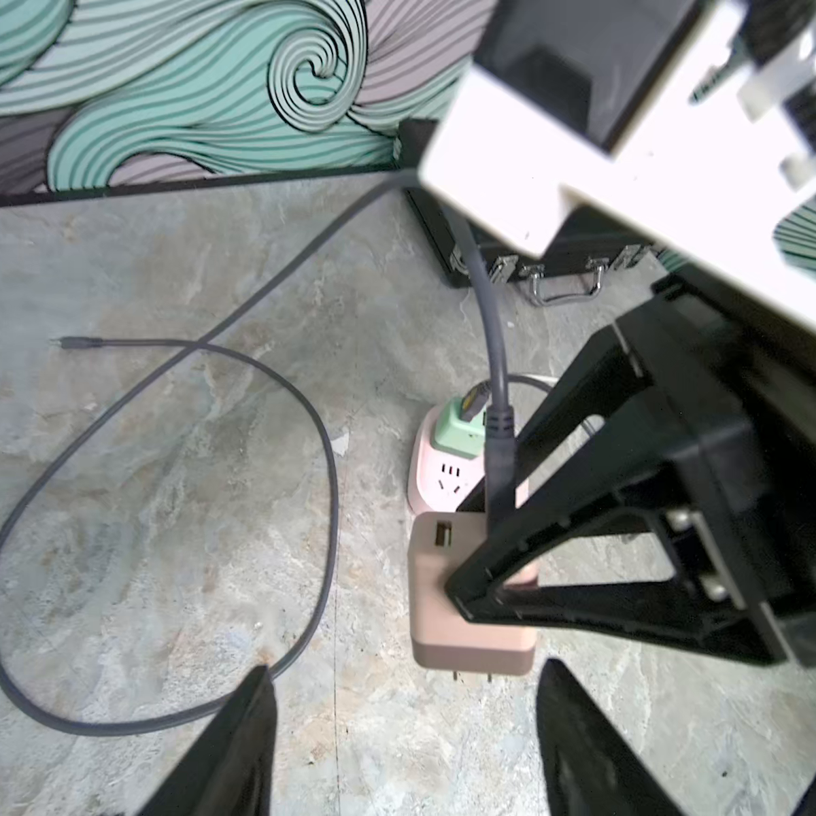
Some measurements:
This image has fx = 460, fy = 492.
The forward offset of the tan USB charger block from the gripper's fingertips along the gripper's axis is 4 cm.
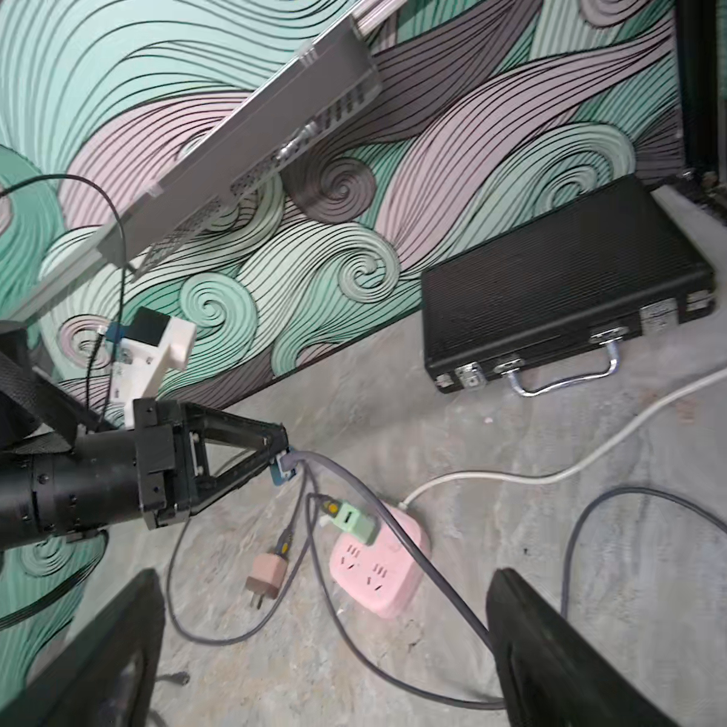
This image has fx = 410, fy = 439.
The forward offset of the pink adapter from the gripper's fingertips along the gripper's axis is 23 cm.
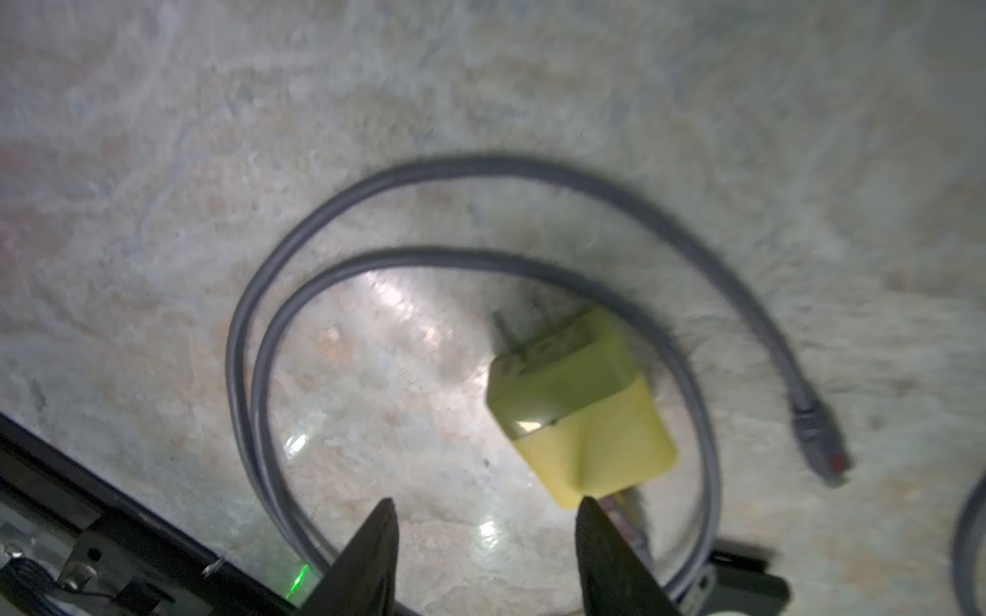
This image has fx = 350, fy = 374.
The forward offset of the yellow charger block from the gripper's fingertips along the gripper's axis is 1 cm.
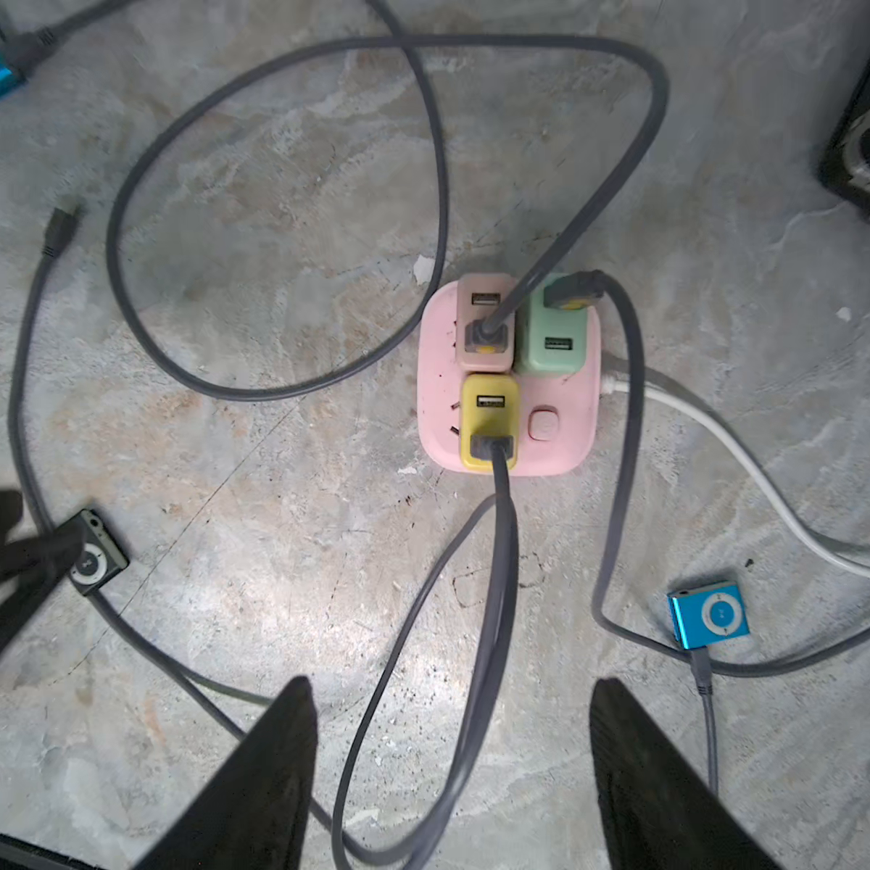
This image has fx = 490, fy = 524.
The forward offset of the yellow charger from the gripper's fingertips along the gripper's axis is 14 cm.
